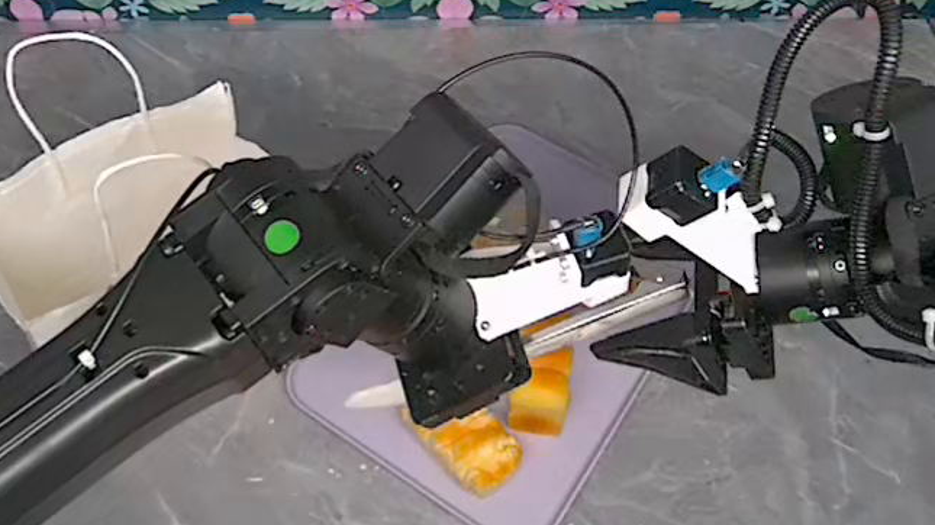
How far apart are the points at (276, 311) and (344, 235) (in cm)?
4.6
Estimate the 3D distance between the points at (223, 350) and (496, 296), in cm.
19.9
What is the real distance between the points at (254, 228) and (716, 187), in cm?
25.5
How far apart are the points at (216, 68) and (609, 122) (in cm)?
44.1
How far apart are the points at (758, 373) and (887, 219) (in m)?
0.124
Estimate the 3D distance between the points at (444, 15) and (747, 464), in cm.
60.4
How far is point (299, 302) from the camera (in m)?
0.445
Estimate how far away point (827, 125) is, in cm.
56.7
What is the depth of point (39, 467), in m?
0.418
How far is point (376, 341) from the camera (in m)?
0.540
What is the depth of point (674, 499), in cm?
89.1
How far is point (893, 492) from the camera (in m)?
0.894
